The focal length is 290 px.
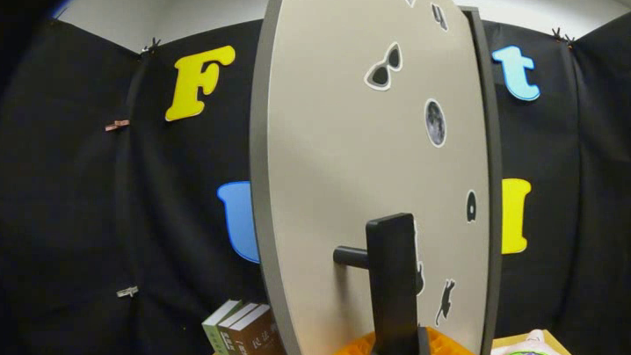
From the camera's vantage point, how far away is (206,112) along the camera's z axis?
0.874 m

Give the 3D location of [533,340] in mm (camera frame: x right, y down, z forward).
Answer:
(319, 292, 279)

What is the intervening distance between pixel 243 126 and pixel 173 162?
28.7 cm

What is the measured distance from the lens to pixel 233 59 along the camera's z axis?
2.864 ft

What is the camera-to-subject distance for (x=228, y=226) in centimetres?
83.5

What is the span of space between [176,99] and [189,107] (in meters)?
0.084

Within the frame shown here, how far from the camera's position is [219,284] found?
32.87 inches

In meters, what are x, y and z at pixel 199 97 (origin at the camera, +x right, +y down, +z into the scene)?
(-0.409, -0.309, 0.885)

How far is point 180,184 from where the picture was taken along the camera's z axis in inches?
34.55

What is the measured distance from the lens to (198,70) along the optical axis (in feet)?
2.934

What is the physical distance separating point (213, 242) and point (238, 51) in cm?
69.8

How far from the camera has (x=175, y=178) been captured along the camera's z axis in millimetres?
883

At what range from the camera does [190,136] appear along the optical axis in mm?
881
